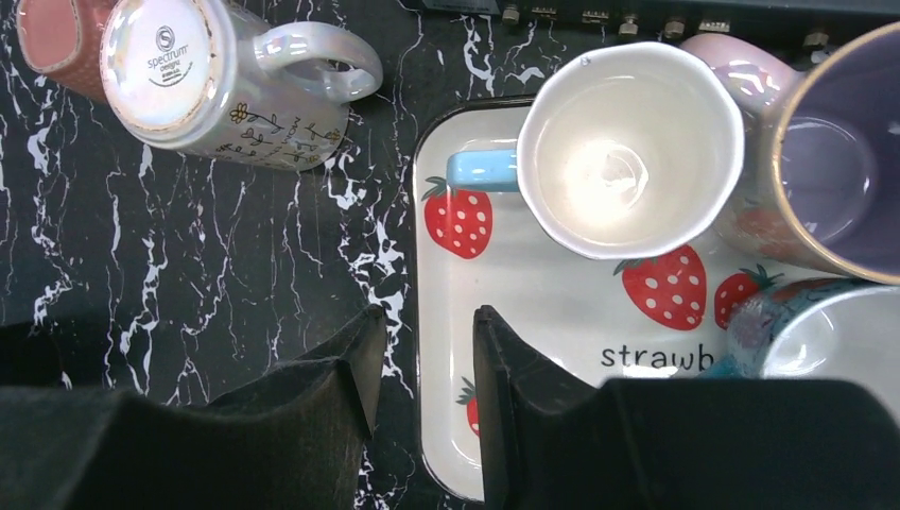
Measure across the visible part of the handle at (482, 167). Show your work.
True size: about 1.7 cm
Edge pixels: (482, 151), (482, 190)
Size in pixels = 190 - 151 = 39 px
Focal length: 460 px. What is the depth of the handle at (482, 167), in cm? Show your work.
Depth = focal length * true size / size in pixels = 460 * 1.7 / 39 = 20.1 cm
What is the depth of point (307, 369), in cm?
9.0
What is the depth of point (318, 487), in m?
0.079
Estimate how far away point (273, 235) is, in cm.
35.5
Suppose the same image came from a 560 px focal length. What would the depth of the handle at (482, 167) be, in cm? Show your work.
Depth = focal length * true size / size in pixels = 560 * 1.7 / 39 = 24.4 cm
